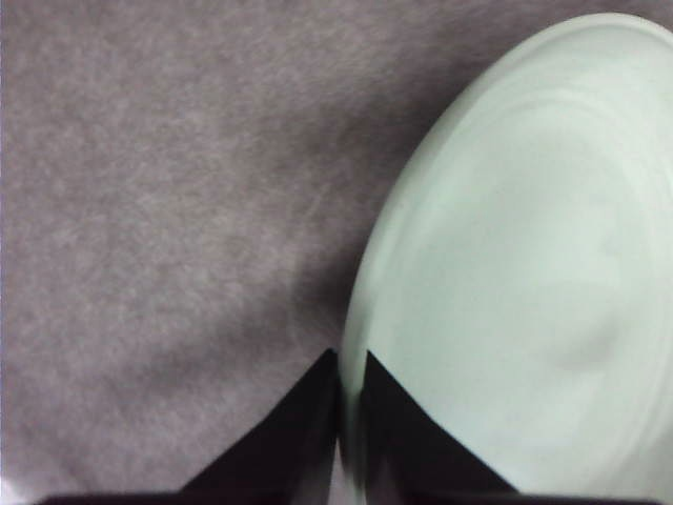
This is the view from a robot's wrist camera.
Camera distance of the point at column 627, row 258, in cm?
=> 17.9 cm.
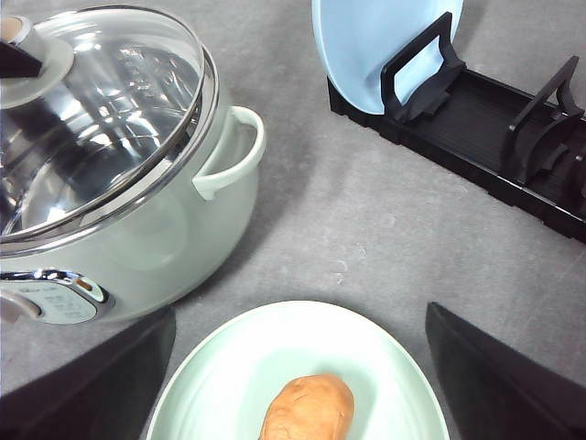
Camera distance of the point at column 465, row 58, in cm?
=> 48.1 cm.
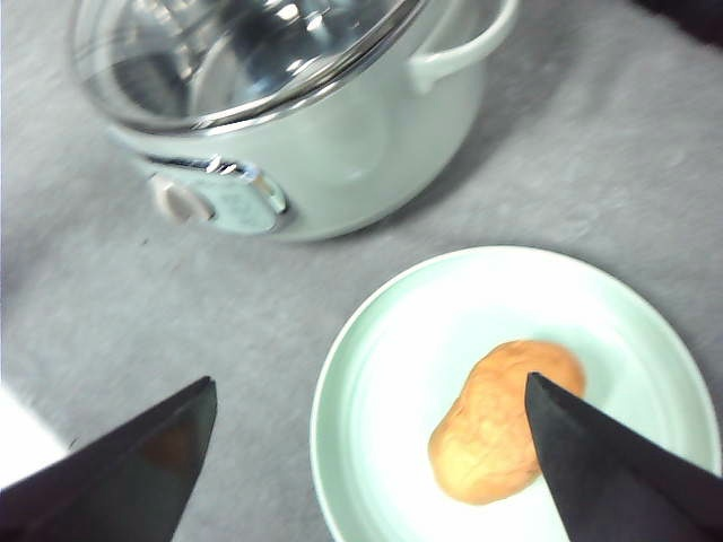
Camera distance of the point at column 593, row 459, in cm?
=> 9.4 cm.
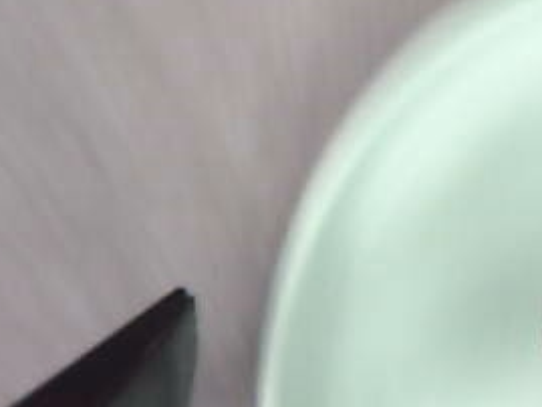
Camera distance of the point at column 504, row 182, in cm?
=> 22.0 cm.
